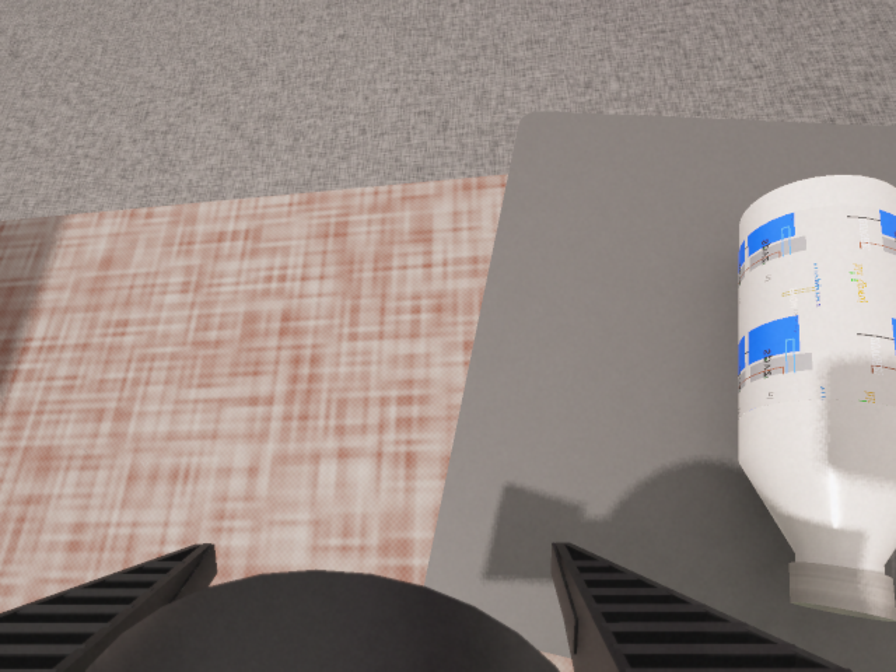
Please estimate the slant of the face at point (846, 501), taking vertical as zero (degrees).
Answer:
57
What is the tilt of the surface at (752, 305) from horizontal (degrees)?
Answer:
75
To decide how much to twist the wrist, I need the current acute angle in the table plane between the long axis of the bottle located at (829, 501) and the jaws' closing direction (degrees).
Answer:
78
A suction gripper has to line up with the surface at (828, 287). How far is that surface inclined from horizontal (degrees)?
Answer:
19
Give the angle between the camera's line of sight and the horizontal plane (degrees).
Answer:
64
